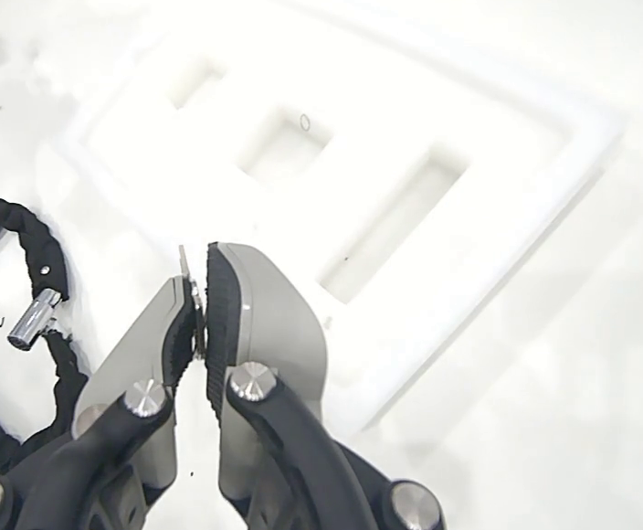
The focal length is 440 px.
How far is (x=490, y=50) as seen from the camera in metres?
0.31

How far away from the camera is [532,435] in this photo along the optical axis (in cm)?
24.2

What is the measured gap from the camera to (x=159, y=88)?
12.19 inches

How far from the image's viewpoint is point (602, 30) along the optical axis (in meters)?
0.30

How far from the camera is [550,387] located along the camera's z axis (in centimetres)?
24.7

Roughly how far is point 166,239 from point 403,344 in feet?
0.51

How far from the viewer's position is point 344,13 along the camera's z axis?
0.947 ft

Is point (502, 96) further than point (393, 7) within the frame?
No

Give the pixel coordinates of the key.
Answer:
[184,264]

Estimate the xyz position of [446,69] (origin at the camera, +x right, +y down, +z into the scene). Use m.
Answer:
(0.068, -0.110, 0.267)

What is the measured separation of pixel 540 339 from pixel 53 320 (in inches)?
12.46

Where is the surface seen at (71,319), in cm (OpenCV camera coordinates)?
(-19.7, 4.3, 31.0)

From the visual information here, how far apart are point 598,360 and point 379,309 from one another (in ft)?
0.37

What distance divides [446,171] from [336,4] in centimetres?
13.6

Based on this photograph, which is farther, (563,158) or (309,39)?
(309,39)

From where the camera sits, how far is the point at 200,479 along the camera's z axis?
0.861 feet

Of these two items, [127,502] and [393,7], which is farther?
[393,7]

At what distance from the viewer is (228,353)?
0.308ft
